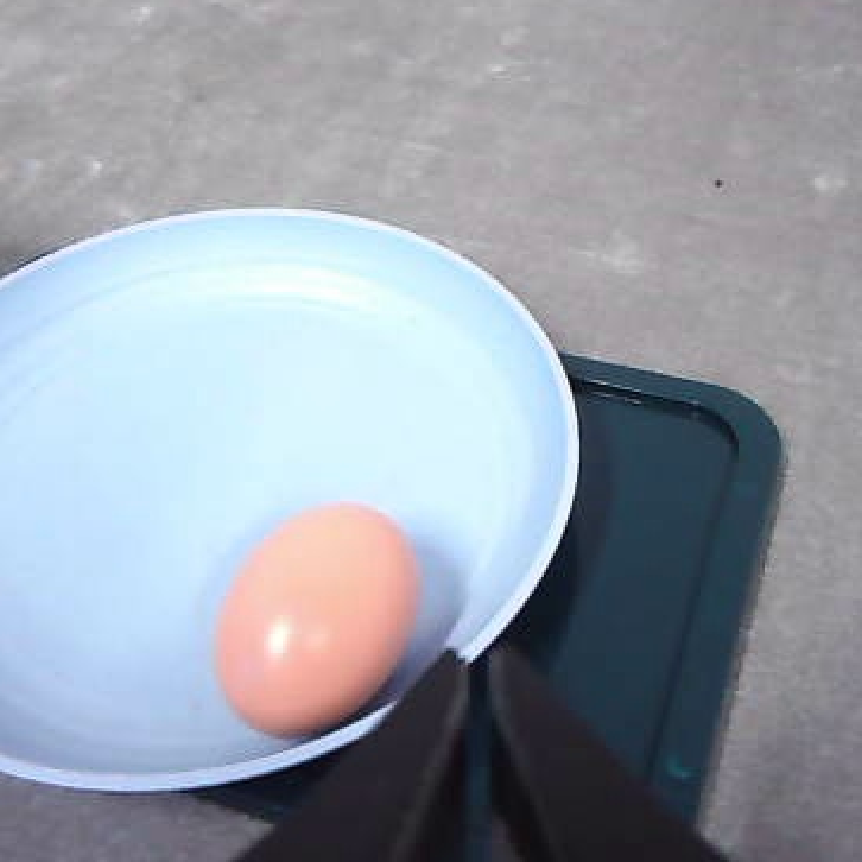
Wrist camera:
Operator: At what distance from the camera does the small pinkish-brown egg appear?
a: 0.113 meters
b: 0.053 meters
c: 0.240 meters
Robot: c
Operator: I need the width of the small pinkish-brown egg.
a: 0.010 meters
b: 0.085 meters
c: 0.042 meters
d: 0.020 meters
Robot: c
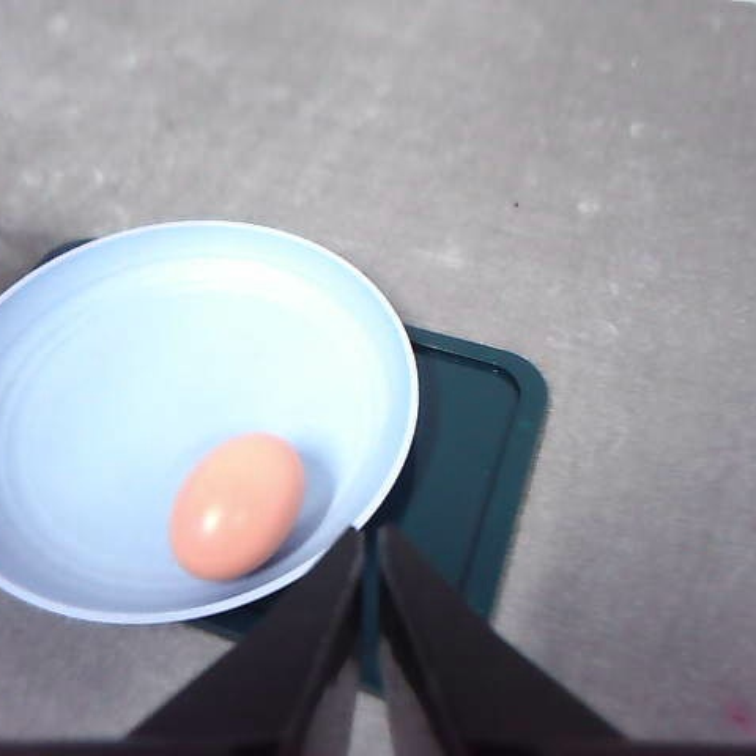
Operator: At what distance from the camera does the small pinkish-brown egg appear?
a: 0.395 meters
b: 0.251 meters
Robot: b
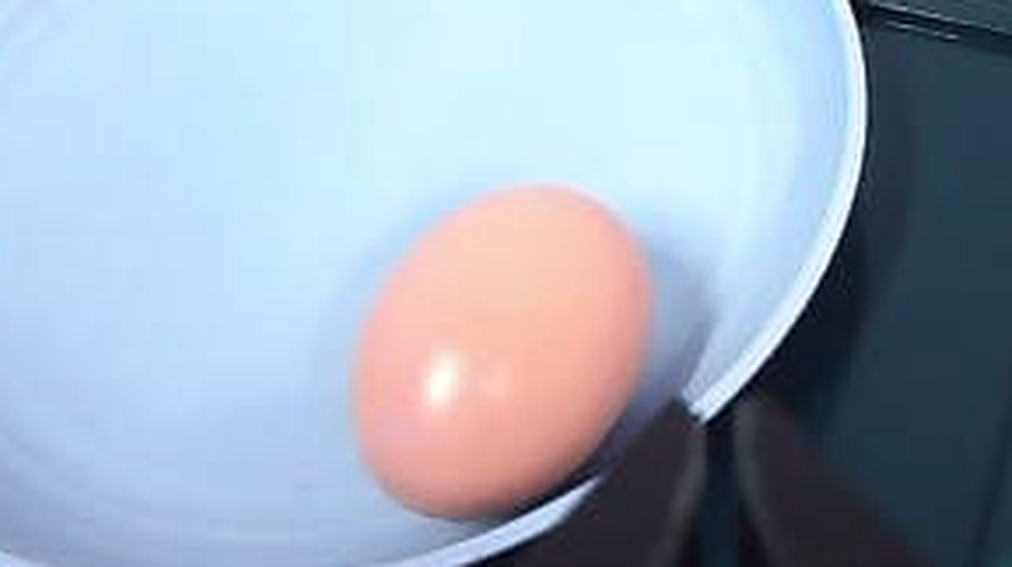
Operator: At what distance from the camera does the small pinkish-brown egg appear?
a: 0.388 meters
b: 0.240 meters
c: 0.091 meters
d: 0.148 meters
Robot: b
